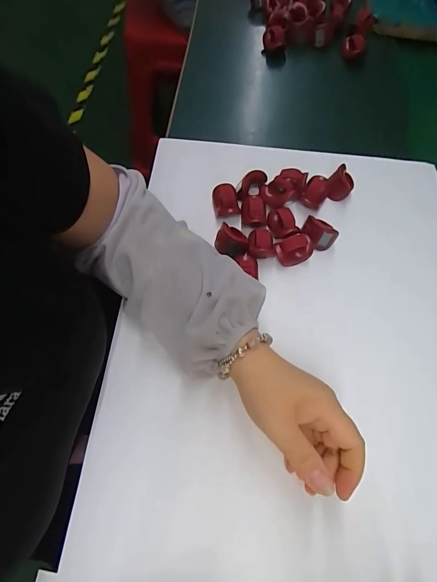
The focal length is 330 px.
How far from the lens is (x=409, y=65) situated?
564 millimetres

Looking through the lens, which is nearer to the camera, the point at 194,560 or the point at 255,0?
the point at 194,560

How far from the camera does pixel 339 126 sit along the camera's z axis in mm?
674

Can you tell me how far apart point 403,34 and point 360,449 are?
24.63 inches

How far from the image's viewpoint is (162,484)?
305 millimetres

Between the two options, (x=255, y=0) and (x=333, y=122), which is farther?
(x=333, y=122)

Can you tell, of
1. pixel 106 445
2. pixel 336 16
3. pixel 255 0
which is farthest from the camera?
pixel 255 0

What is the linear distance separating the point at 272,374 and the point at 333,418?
2.17 inches

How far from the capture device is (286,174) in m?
0.396

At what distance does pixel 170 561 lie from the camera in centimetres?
27.3

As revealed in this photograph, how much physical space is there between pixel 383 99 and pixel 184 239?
1.876 feet

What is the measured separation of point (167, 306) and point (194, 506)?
0.181m

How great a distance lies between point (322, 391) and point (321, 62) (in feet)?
1.781

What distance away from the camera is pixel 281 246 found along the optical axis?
1.186ft

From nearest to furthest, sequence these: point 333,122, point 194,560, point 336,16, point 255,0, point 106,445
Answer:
1. point 194,560
2. point 106,445
3. point 336,16
4. point 255,0
5. point 333,122

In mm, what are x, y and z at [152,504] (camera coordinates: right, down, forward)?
(-59, 191, 297)

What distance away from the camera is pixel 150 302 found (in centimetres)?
28.7

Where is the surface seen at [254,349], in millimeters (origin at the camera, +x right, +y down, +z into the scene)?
(30, 49, 279)

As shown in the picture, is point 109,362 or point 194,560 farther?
point 109,362

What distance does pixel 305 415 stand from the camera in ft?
0.827

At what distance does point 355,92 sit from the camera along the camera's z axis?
602 millimetres

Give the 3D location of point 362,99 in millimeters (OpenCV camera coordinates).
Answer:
(269, -358, 620)

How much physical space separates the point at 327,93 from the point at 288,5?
6.00 inches
